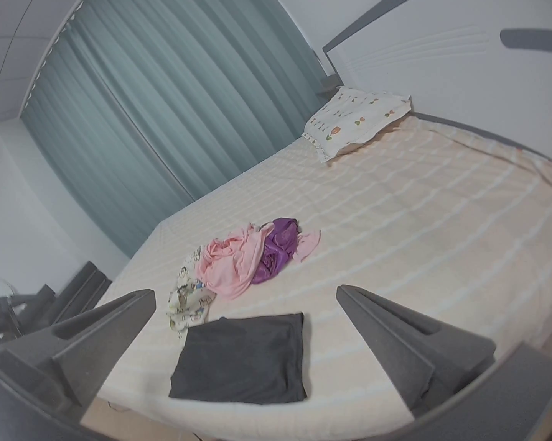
[INFO] nearest pick (the point at <141, 256>, the point at <271, 232>): point at <271, 232>
[INFO] sensor-to-point at <117, 120> distance (feet): 4.6
[INFO] lens-to-point at <234, 366> distance (feet): 1.1
[INFO] the point at <90, 194> camera depth (feet): 6.1
[INFO] the point at <214, 314> distance from viewpoint (feet): 1.7
[INFO] measured depth of the point at <287, 129> (feet): 5.4
[INFO] d(the point at <287, 129>, the point at <271, 232>) (feet): 4.4
